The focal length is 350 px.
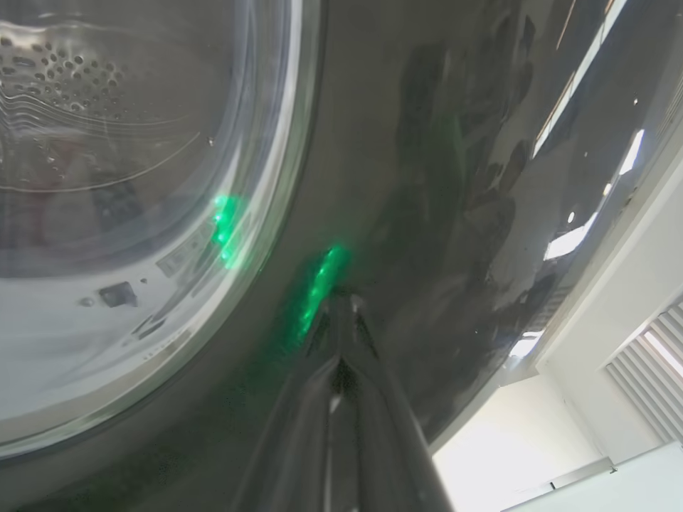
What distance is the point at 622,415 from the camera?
7.139 feet

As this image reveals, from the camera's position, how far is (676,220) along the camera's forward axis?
1794 millimetres

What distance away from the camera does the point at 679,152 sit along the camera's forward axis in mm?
1717

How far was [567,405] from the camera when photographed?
2.60 m

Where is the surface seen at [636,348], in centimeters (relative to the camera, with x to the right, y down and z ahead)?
(187.9, 58.8, 207.8)

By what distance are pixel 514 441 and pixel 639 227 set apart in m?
1.68

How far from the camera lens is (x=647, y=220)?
194.5 cm

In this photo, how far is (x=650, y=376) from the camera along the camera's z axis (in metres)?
2.00

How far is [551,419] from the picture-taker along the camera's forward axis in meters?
2.52

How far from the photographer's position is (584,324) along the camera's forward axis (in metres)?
2.39

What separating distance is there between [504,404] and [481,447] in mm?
430

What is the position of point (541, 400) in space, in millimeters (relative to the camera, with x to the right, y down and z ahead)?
(1609, 1158, 2650)

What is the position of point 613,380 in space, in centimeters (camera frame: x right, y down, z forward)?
(186.6, 85.3, 223.4)

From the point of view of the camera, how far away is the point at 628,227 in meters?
2.03
